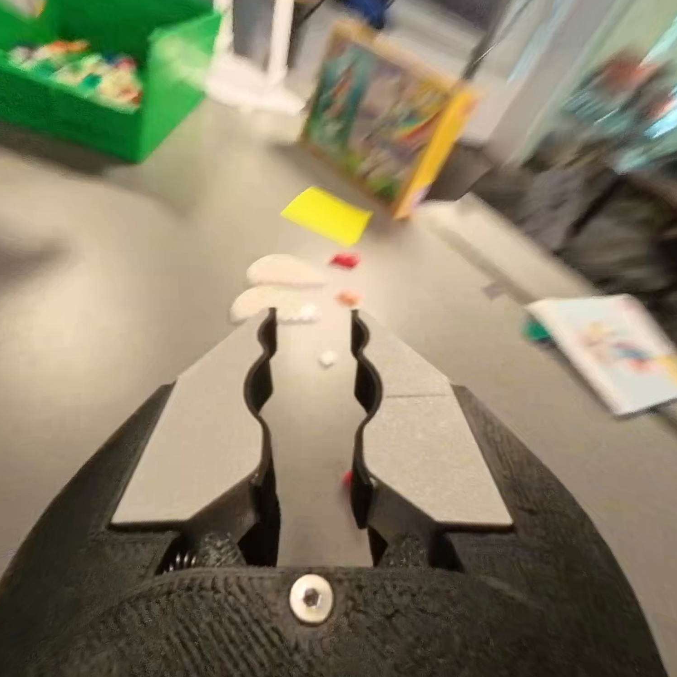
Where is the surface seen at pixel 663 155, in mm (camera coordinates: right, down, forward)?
(4193, -2377, 5101)

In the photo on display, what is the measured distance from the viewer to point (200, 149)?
1.294 feet

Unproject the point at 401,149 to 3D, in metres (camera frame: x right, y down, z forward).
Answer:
(0.069, -0.213, 0.424)

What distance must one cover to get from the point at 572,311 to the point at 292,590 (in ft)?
1.46

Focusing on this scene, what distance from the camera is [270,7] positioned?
2.25 meters

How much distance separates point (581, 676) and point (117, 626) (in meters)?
0.06

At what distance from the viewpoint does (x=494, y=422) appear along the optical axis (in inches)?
3.37

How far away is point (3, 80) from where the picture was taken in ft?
0.86

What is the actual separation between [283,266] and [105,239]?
0.13 metres

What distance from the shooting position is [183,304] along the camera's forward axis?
230 millimetres

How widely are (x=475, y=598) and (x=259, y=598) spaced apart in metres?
0.03

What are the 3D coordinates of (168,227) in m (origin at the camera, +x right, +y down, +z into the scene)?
(-0.134, -0.086, 0.279)

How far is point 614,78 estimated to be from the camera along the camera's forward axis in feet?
15.13

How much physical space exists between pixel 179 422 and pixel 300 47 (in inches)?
127.27

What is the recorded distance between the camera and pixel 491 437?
8.2 cm

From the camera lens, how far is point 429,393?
9.3cm

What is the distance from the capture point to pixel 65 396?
16.3 centimetres
